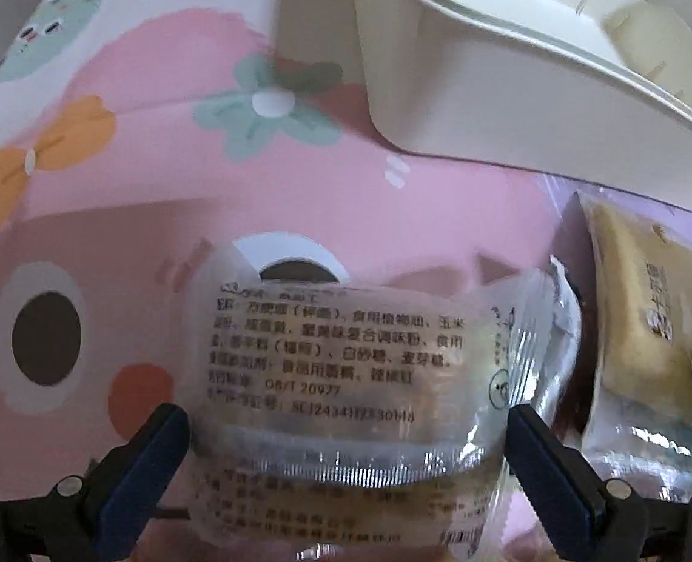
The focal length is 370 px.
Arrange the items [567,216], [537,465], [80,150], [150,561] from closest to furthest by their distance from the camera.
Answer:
[537,465]
[150,561]
[80,150]
[567,216]

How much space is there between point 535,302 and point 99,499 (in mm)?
138

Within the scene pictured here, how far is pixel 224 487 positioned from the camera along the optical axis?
0.087 m

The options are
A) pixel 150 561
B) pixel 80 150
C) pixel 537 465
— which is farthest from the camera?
pixel 80 150

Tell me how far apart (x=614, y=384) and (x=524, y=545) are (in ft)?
0.283

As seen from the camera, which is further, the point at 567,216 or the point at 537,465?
the point at 567,216

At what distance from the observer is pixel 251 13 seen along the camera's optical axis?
0.184 m

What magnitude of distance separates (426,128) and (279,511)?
145mm

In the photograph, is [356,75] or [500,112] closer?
[500,112]

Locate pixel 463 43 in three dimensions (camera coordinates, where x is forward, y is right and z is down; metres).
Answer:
(0.092, 0.035, -0.072)

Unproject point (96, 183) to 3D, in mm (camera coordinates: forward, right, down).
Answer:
(143, -117, -48)

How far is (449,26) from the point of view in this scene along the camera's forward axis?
8.6 cm

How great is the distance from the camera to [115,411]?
119 millimetres

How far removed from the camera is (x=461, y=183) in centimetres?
16.7

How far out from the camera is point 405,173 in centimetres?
16.3

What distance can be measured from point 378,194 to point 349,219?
0.018 meters

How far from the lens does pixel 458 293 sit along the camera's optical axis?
0.496 ft

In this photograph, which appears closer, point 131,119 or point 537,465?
point 537,465

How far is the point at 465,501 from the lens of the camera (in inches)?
3.37

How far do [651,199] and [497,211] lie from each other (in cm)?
15.0

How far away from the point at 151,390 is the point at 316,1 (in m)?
0.243

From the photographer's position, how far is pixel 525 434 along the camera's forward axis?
89 mm

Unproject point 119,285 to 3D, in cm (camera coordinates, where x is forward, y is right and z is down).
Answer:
(13.3, -9.3, 0.1)
